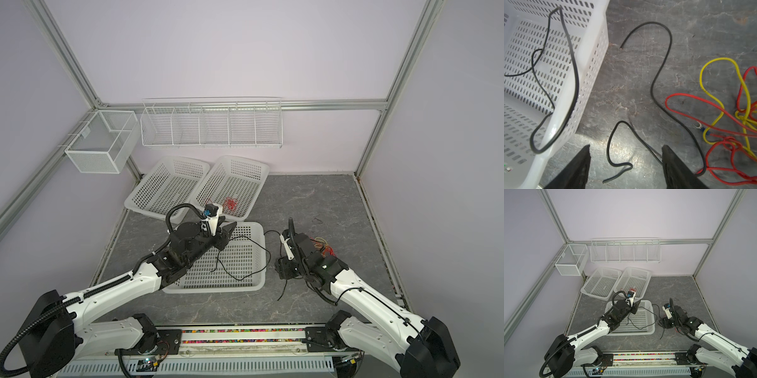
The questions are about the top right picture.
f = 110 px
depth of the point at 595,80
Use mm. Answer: 211
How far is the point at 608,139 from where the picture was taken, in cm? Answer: 19.6
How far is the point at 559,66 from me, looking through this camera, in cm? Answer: 22.1
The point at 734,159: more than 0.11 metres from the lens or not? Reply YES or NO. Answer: YES
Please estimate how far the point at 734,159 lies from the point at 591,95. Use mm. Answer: 252
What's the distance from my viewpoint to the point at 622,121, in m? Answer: 0.185
